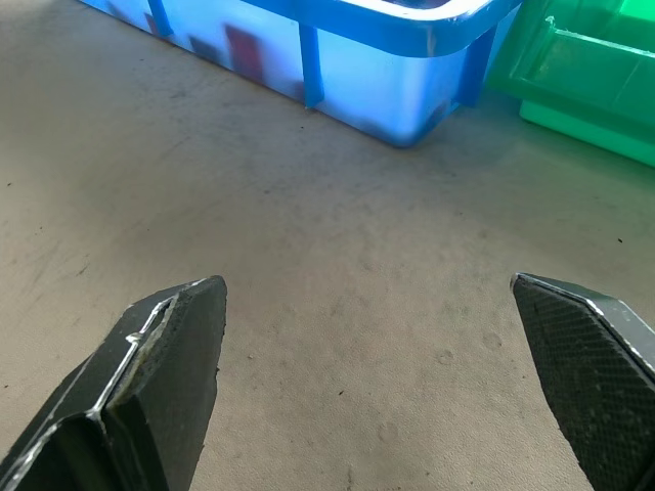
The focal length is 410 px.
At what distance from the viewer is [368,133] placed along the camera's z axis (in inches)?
7.98

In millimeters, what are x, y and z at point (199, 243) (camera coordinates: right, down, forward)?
(-49, 0, 161)

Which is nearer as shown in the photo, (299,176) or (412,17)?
(412,17)

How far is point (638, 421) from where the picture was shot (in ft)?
0.202

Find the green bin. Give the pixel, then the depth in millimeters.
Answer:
(594, 102), 170 millimeters

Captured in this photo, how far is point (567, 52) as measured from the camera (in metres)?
0.163

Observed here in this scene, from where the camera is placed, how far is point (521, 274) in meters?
0.099

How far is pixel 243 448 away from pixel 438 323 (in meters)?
0.074

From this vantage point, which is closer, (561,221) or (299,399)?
(299,399)

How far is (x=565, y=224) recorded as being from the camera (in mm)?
162

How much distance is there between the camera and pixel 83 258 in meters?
0.157

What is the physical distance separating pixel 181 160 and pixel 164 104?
4.9 cm

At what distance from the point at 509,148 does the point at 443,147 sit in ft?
0.101

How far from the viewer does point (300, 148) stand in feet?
0.645

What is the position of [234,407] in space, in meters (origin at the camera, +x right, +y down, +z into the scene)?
(-0.027, 0.050, 0.123)

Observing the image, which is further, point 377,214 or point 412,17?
point 377,214

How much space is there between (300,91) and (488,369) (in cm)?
16.1

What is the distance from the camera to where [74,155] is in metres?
0.195
